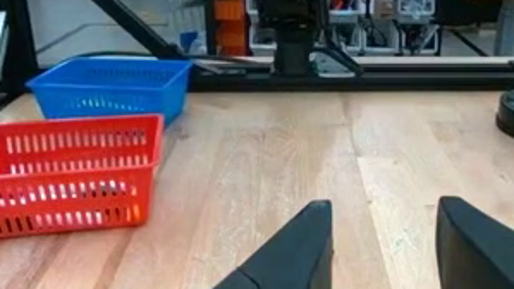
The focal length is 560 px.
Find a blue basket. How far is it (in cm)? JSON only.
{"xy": [85, 97], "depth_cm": 58.5}
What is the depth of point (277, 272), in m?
0.073
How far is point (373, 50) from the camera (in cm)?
239.5
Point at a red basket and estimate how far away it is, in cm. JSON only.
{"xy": [45, 176], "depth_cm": 39.1}
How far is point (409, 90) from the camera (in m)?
0.765
